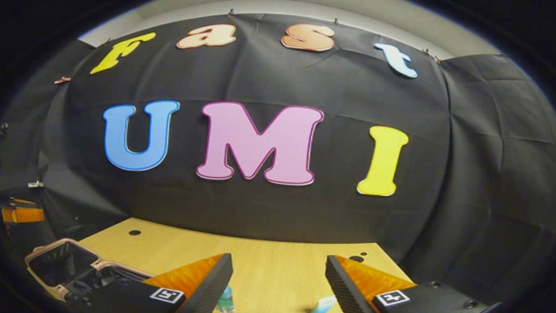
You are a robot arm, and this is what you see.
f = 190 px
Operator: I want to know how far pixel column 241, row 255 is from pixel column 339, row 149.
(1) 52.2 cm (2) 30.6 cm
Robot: (1)
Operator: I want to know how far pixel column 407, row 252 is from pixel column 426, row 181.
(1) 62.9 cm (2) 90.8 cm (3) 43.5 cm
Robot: (3)
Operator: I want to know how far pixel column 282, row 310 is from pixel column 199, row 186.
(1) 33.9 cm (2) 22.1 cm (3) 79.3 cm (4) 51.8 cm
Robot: (4)
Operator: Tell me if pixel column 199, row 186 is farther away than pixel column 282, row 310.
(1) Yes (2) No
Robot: (1)
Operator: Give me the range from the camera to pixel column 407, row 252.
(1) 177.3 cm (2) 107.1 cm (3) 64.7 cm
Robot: (3)
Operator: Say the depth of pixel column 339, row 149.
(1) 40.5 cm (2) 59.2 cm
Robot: (2)
